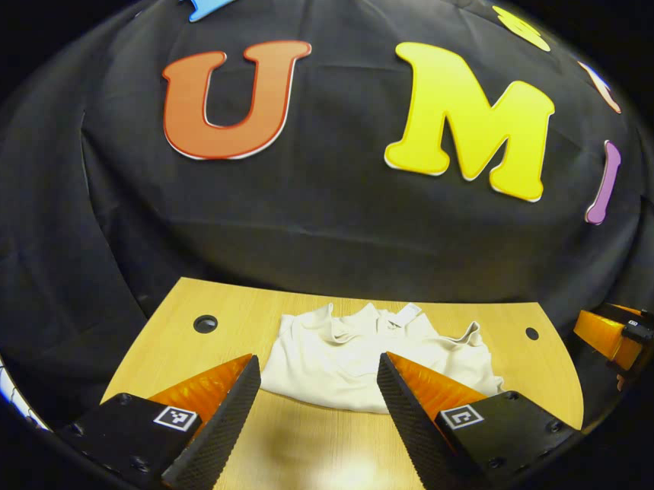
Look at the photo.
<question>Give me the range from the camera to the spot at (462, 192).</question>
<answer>Depth: 403 millimeters.</answer>
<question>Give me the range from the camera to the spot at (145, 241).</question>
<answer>Depth: 461 millimeters.</answer>
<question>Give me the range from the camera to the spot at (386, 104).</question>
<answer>Depth: 323 millimeters.</answer>
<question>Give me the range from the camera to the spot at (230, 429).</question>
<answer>Depth: 74 millimeters.</answer>
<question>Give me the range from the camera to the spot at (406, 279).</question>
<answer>Depth: 510 millimeters.</answer>
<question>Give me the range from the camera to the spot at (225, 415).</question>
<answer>Depth: 75 millimeters.</answer>
